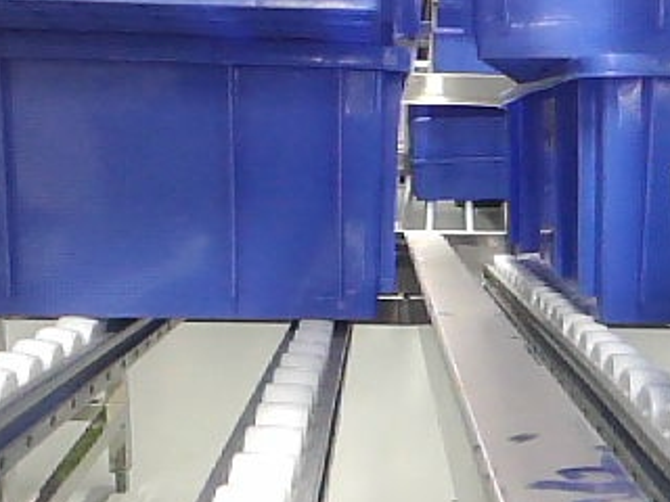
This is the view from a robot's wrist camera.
(1) Work out how far the spot at (145, 21) is from the camera's viewpoint. Measure in centimetres. A rough figure will do. Answer in JSON.
Solution: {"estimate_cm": 60}
(2) i need the depth for the spot at (534, 187)
Measure in centimetres. A rough figure will do. Answer in JSON.
Solution: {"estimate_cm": 89}
(3) I'd like the distance from the camera to the spot at (97, 354). Measure in centimetres. A rough figure will do. Answer in JSON.
Solution: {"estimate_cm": 62}
(4) i need the depth for the spot at (118, 214)
Measure in centimetres. A rough figure will do. Answer in JSON.
Solution: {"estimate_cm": 66}
(5) What's the camera's distance to the spot at (241, 300)? Measure in centimetres. A rough figure will do. Answer in JSON.
Solution: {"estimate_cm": 67}
(6) How far is the spot at (118, 214) located from the spot at (145, 21)? Measure in centimetres. A rough figure will do. Answer in JSON.
Solution: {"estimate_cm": 12}
(7) What distance is the spot at (317, 51) from the camera at? Measure in centimetres. A rough figure will do. Answer in JSON.
Solution: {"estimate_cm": 63}
(8) What distance is the spot at (497, 44) from the camera at? Measure in centimetres. A rough figure will do. Answer in JSON.
Solution: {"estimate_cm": 68}
